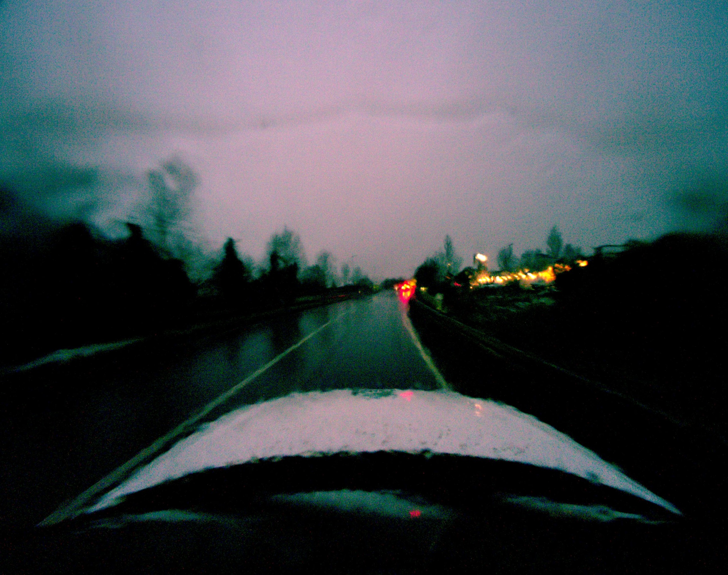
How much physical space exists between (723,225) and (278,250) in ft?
88.8

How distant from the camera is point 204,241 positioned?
13.1m

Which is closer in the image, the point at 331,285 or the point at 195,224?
the point at 195,224

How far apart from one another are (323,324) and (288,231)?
18.1 m

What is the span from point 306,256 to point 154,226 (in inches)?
630

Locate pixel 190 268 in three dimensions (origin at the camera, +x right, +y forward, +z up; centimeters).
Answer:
(-808, 1232, 76)

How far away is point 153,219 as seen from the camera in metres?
11.7

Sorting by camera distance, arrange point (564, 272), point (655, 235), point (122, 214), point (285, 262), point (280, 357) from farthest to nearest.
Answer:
1. point (564, 272)
2. point (285, 262)
3. point (122, 214)
4. point (655, 235)
5. point (280, 357)

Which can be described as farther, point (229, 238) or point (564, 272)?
point (229, 238)

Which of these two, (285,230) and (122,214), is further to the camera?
(285,230)

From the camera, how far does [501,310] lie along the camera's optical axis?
1891cm

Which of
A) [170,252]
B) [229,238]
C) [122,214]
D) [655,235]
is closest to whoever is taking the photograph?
[655,235]

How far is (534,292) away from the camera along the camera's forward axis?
3875 centimetres

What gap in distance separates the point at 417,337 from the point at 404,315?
20.2 feet

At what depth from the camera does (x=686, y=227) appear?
845cm

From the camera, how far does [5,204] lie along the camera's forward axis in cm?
2022

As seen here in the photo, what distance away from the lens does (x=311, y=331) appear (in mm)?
9629

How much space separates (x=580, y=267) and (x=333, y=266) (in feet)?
105

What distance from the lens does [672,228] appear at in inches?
369

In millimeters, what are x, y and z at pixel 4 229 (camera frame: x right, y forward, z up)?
(-26271, 19634, 3992)

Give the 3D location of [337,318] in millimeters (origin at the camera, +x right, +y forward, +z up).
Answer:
(-1626, 13959, -1654)

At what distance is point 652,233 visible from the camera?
9.98 metres

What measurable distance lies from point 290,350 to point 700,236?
1120 centimetres
